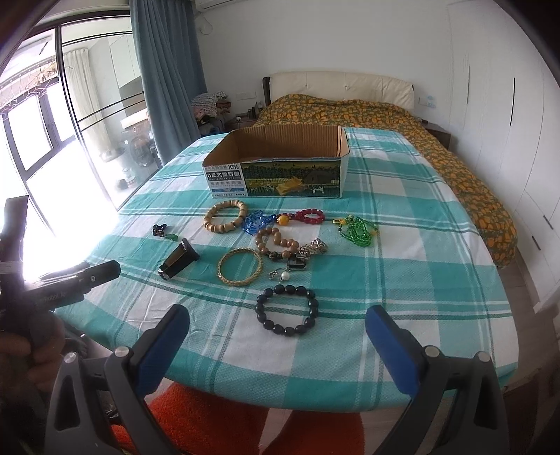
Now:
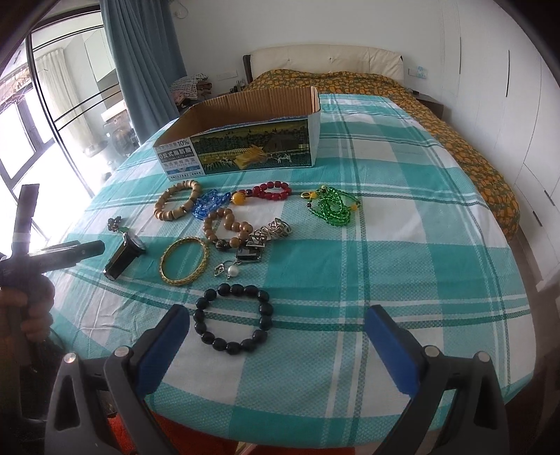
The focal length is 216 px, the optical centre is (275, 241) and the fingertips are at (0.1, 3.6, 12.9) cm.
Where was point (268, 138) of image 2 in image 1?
[307, 172]
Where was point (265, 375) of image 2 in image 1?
[313, 351]
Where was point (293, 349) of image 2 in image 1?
[333, 332]
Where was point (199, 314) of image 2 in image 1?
[260, 307]
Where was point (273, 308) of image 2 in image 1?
[318, 303]
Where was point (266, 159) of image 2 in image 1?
[303, 189]
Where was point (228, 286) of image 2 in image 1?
[282, 287]
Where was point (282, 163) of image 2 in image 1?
[315, 194]
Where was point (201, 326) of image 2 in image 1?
[263, 316]
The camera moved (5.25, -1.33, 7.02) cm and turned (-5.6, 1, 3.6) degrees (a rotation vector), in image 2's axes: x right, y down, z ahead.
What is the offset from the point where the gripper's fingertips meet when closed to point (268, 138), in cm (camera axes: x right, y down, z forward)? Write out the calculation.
Match in image 1: (307, 172)
Lens distortion: too large to triangulate
Estimated depth ≈ 28.5 cm
Right of the camera ≈ -1.1 cm
Down from the camera ≈ -14.9 cm
From the fingertips = (right, down, depth) - fingertips = (-1.1, -14.9, 28.5) - (0.1, 3.6, 12.9) = (-1.2, -18.5, 15.6) cm
Between the fingers? no
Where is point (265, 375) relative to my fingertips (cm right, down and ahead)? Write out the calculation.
Match in image 1: (313, 351)
Lens distortion: too large to triangulate
Estimated depth ≈ 15.0 cm
Right of the camera ≈ -0.8 cm
Down from the camera ≈ 10.7 cm
From the fingertips = (right, down, depth) - fingertips = (-0.8, 10.7, 15.0) - (0.1, 3.6, 12.9) = (-0.9, 7.1, 2.1) cm
Between the fingers? no
